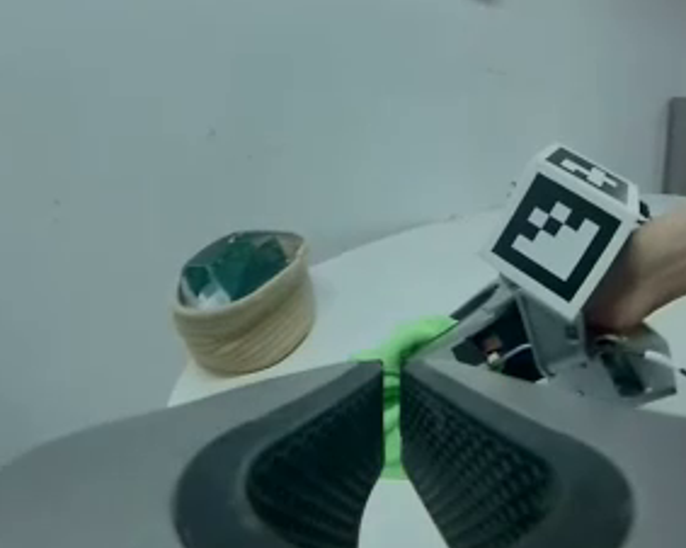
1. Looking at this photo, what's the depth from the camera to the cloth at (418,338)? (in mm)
Looks like 282mm.
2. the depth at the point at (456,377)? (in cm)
It's roughly 10.3cm from the lens.
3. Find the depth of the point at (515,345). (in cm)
It's 22.1cm away.
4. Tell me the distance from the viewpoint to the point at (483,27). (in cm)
Looks like 60.9cm.
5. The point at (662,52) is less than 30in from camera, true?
no
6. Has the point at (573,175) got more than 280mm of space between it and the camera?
no
